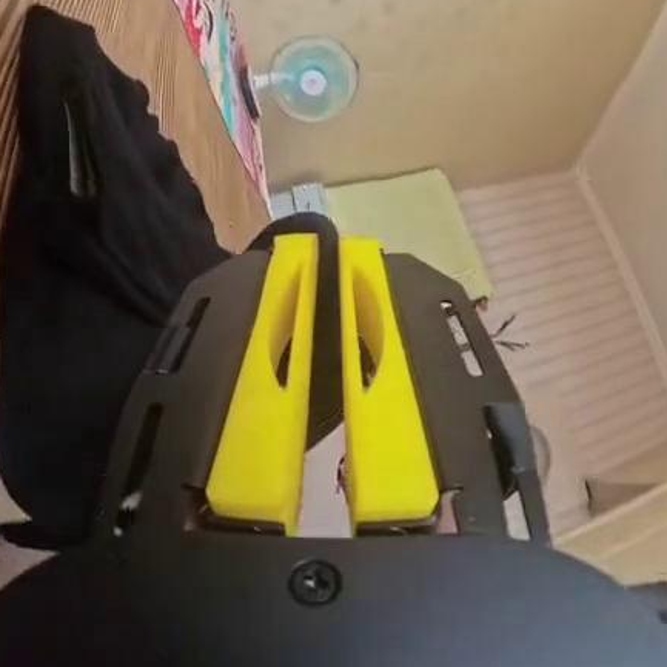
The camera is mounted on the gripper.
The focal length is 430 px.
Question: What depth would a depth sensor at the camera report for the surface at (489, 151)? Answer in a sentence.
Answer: Its depth is about 9.7 ft.

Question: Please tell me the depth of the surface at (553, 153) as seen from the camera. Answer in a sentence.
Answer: It's about 10.2 ft away.

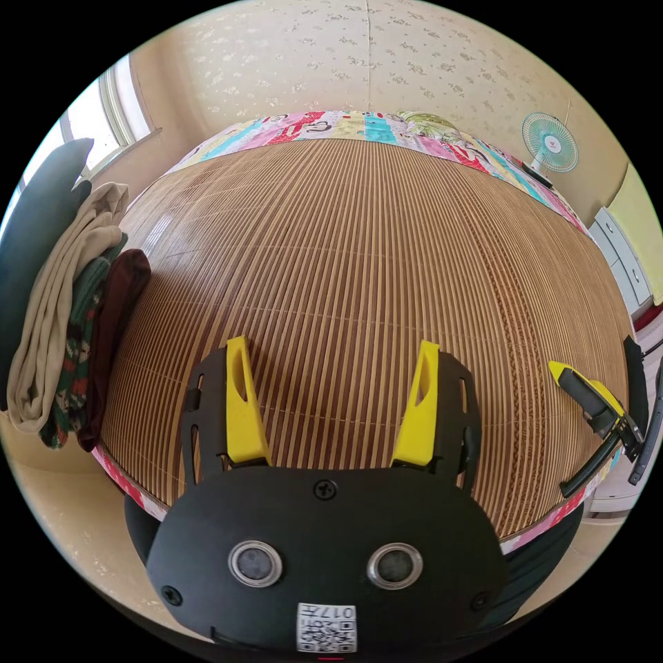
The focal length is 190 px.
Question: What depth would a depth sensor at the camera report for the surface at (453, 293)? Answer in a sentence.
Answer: Its depth is about 0.7 ft.

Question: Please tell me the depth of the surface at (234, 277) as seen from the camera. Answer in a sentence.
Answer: It's about 0.7 ft away.

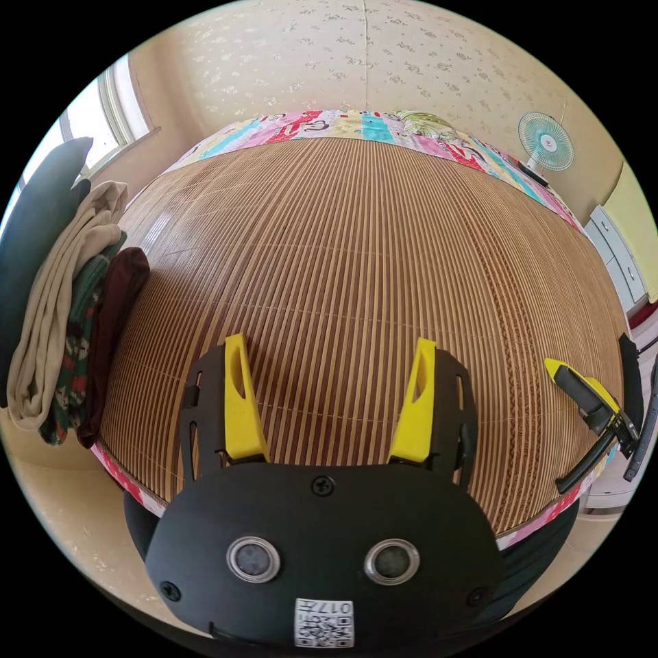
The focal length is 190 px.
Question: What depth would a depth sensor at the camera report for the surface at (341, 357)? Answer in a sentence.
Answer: Its depth is about 0.6 ft.

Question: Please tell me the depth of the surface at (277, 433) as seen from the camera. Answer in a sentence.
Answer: It's about 0.5 ft away.

